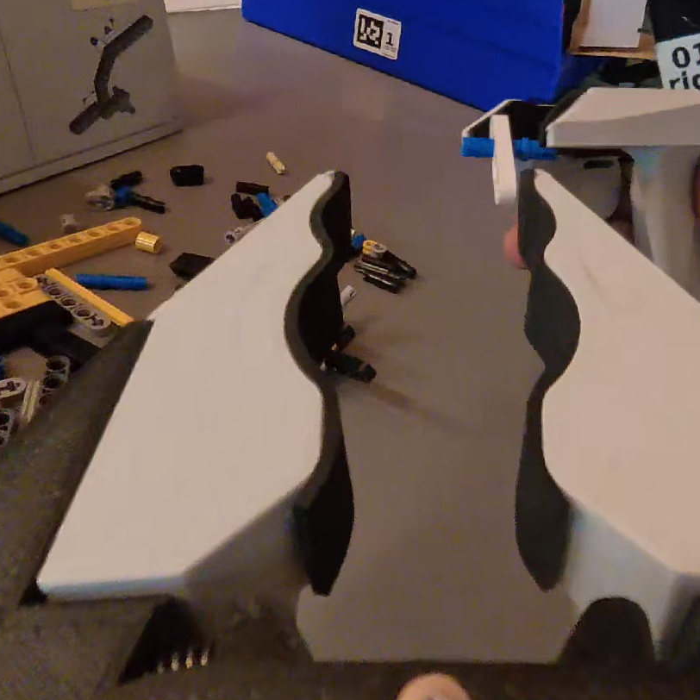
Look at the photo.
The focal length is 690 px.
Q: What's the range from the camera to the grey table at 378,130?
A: 44.2 cm
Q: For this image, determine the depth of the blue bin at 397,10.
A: 49.2 cm
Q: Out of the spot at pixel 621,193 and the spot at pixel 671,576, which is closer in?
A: the spot at pixel 671,576
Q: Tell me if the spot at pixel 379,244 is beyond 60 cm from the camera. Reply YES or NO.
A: NO
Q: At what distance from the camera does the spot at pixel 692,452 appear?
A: 7.3 cm
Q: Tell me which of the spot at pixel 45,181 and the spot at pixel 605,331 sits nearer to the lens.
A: the spot at pixel 605,331
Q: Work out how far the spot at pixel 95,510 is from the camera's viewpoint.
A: 7.6 cm
